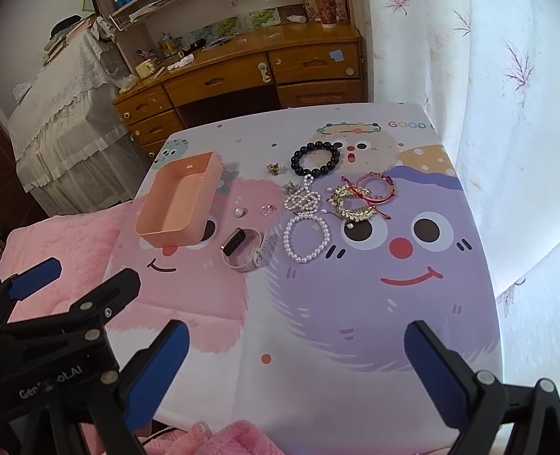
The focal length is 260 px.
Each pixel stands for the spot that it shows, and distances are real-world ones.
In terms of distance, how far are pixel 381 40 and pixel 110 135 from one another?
4.466 ft

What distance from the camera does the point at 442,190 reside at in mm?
356

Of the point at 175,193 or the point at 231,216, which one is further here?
the point at 175,193

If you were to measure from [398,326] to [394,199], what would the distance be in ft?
0.634

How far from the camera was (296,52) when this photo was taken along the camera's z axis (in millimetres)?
802

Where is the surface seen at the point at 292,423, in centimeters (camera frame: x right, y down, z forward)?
(1.1, 22.3, 23.3)

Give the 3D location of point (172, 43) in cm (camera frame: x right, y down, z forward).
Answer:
(-65.7, -111.6, 116.4)

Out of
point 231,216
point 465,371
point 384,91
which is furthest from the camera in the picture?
point 384,91

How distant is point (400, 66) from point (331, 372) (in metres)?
0.654

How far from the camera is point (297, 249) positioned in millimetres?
361

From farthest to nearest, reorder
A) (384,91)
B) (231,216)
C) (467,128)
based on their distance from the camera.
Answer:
(384,91) > (231,216) > (467,128)

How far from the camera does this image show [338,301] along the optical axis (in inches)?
11.97

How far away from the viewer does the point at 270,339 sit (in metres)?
0.298

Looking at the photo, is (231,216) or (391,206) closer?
(391,206)

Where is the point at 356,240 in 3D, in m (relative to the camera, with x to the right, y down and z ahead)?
(0.105, 0.018, 0.346)

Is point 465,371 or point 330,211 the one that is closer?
point 465,371

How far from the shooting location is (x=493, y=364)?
0.200 meters

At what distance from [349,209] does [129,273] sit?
31.6 centimetres

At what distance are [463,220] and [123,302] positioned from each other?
1.364 ft

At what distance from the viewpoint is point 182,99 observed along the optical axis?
102.5 centimetres

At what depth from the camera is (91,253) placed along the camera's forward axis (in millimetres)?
683

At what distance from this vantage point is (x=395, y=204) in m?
0.363

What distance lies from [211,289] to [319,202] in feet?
0.686
